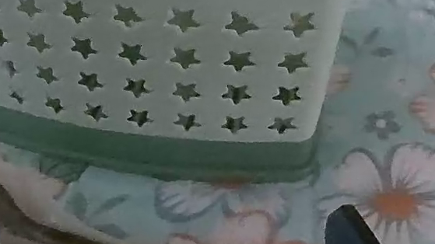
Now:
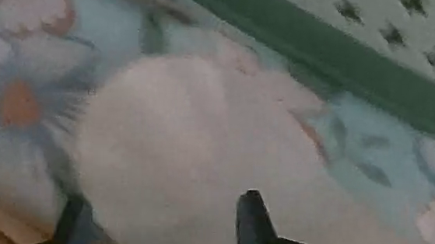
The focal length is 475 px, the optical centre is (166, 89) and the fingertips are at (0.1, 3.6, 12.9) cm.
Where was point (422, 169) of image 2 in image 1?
[160, 213]
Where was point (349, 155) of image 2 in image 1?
[86, 220]
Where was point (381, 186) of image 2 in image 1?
[119, 238]
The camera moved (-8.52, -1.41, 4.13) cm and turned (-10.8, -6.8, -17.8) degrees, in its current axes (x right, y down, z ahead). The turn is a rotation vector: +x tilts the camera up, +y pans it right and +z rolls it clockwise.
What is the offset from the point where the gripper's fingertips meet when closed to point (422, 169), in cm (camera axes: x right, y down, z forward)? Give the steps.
Match in image 1: (160, 213)
Lens distortion: too large to triangulate
Depth: about 15.8 cm
Right of the camera: about 9.6 cm
Down from the camera: about 3.0 cm
Offset = (right, down, depth) - fingertips = (9.6, 3.0, 15.8) - (0.1, 3.6, 12.9) = (9.5, -0.6, 2.9) cm
Would closing now pinch that exact spot? no
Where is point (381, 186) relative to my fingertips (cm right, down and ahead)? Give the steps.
Match in image 1: (119, 238)
Lens distortion: too large to triangulate
Depth: about 15.3 cm
Right of the camera: about 7.6 cm
Down from the camera: about 3.4 cm
Offset = (right, down, depth) - fingertips = (7.6, 3.4, 15.3) - (0.1, 3.6, 12.9) = (7.5, -0.2, 2.4) cm
Would closing now pinch that exact spot? no
